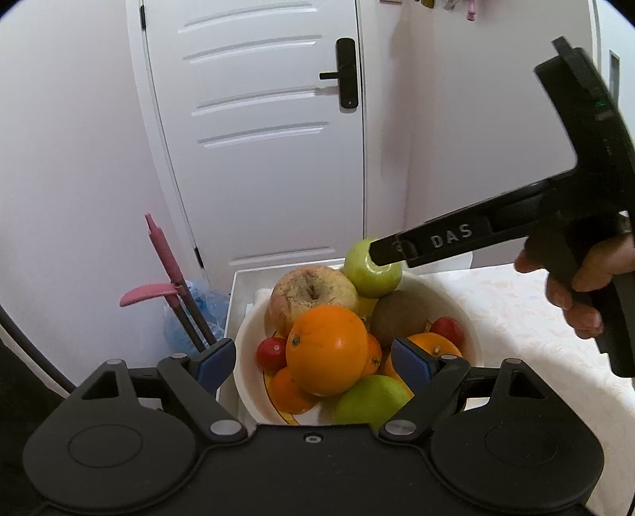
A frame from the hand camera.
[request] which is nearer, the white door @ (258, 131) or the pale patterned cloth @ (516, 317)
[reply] the pale patterned cloth
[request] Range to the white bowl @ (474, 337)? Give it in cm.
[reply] about 21.7 cm
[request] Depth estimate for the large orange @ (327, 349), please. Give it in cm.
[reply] about 16.3 cm
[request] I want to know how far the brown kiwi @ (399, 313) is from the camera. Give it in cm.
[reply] about 23.8 cm
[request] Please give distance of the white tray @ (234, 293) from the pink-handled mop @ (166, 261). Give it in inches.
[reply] about 7.0 in
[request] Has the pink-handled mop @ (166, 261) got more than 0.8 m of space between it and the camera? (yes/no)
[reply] no
